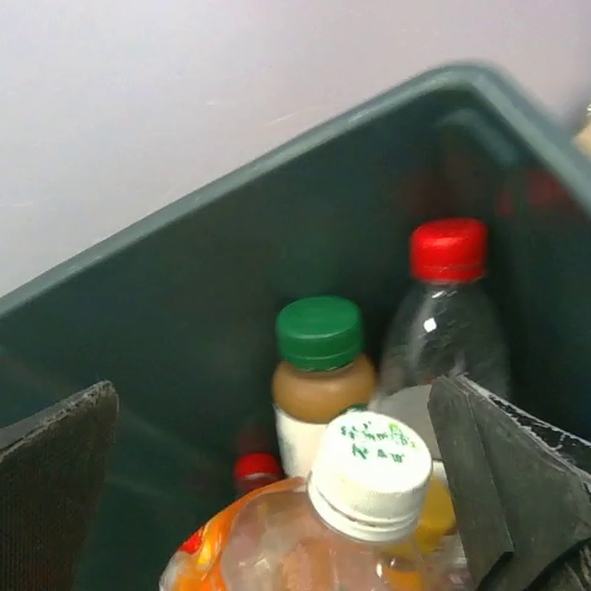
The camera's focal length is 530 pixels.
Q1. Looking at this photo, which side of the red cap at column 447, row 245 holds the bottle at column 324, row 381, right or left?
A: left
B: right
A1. A

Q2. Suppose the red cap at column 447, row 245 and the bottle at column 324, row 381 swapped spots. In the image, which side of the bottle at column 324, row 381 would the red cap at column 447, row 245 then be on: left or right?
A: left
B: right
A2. A

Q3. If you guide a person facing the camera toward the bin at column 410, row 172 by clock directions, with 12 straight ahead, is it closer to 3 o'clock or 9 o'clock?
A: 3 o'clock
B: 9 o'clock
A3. B

